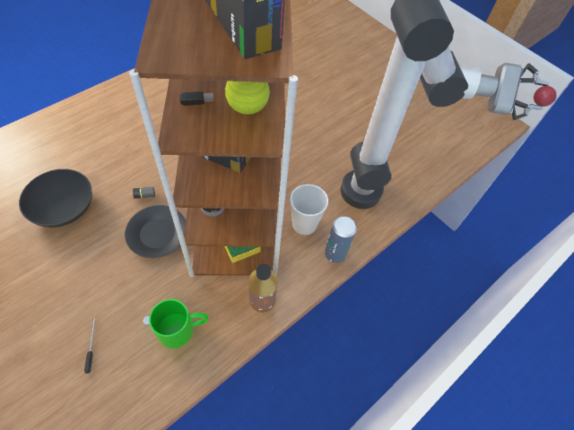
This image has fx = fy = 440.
Give the depth of the point at (456, 37) relative to the camera. (Unit: inches)
53.8 inches
what is distance of the plug at (195, 98) to the camera
(Unit: inches)
27.0 inches
How far is the bottle at (263, 288) from where the picture was taken? (Unit: inches)
34.5 inches
